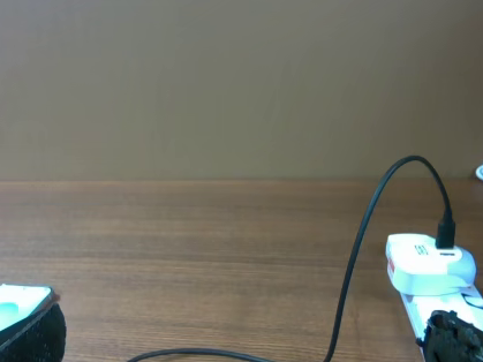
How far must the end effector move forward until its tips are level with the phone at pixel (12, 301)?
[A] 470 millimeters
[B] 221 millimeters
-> [B]
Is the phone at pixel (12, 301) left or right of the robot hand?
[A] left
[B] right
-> [A]
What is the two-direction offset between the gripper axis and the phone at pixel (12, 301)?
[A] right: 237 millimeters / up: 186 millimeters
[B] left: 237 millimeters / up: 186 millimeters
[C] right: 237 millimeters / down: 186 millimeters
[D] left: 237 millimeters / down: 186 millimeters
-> [D]
